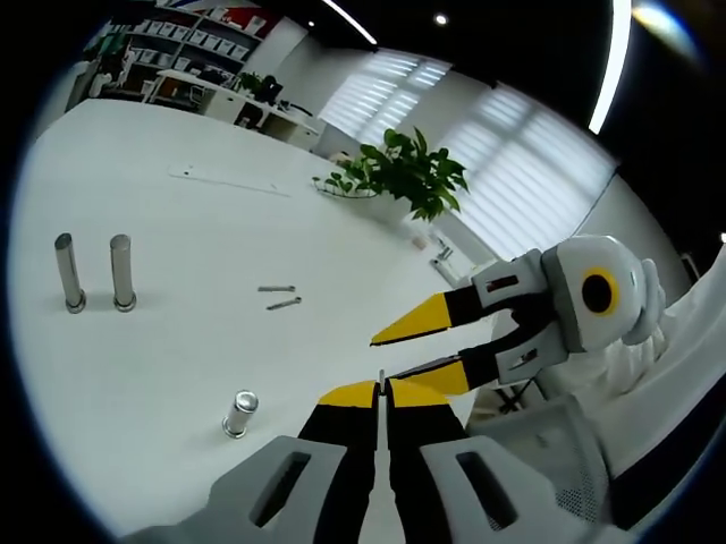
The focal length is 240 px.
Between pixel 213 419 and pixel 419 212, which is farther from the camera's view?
pixel 419 212

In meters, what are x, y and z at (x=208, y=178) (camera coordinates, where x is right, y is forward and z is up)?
(-0.317, 0.337, 0.184)

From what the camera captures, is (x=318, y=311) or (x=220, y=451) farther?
(x=318, y=311)

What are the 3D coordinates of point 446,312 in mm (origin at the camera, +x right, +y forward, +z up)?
(39, 133, -20)

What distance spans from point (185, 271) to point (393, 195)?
672 mm

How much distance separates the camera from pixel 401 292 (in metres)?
0.500

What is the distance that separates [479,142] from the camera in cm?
212.1

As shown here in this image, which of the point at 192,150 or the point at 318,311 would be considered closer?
the point at 318,311

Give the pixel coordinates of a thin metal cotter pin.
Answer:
(382,377)

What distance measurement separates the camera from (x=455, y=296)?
13.6 cm

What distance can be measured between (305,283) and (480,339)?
1.634ft

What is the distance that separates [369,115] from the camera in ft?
9.296

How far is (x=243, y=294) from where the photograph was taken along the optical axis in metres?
0.233

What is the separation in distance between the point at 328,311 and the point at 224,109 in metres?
2.754

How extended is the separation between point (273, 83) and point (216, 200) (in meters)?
3.477

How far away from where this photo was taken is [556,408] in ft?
0.709

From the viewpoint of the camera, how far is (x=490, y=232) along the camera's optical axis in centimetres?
215.2

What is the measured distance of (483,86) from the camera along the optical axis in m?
1.985
